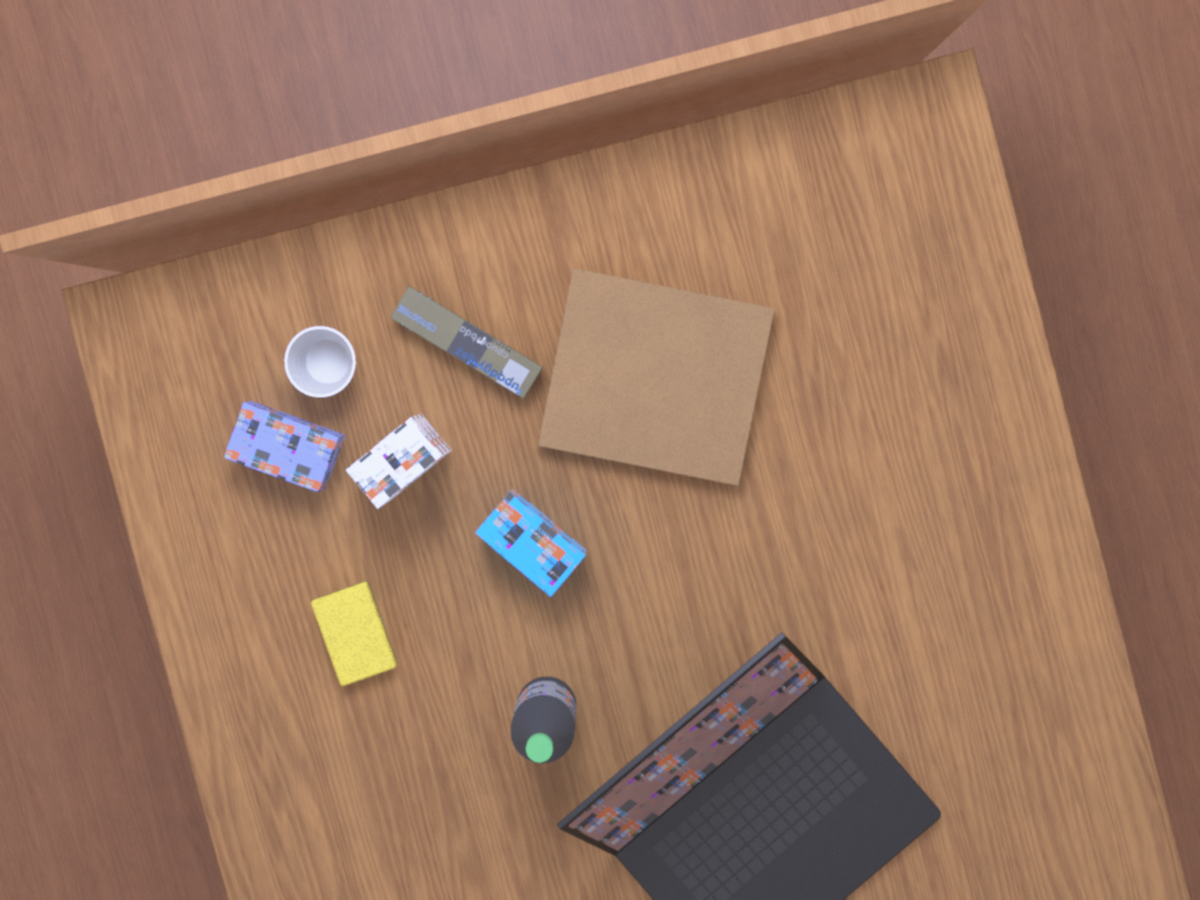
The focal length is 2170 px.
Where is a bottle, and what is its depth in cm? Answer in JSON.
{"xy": [544, 720], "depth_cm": 252.2}
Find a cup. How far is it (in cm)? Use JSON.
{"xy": [319, 361], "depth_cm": 272.7}
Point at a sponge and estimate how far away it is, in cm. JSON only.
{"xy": [354, 633], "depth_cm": 272.0}
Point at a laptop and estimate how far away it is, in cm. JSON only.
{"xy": [759, 794], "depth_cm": 274.1}
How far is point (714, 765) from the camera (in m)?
2.722
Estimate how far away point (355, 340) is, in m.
2.730
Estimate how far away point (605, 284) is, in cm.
269.4
